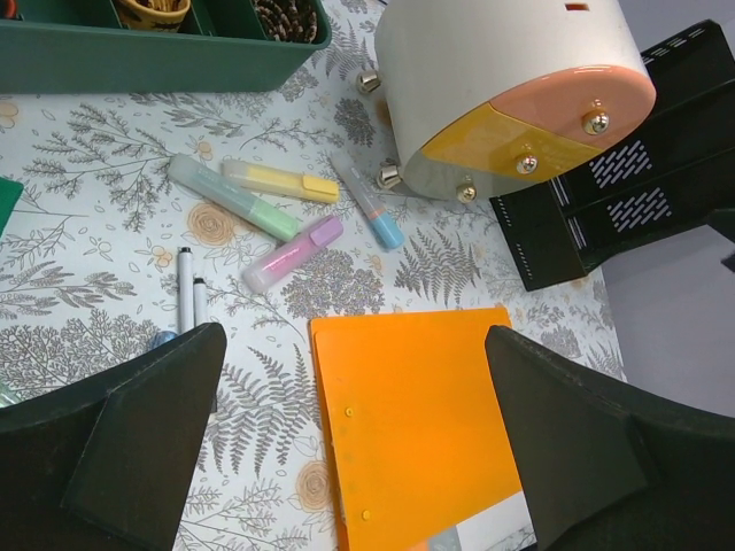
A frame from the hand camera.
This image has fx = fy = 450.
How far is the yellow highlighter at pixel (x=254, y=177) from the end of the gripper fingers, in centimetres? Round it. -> around 29 centimetres
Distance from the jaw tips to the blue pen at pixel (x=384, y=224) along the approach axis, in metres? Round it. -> around 0.27 metres
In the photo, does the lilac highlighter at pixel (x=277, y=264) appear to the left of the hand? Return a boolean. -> true
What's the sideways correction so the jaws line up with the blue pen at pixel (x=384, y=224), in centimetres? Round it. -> right by 3 centimetres
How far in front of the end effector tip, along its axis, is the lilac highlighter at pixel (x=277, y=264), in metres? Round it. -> around 0.18 metres
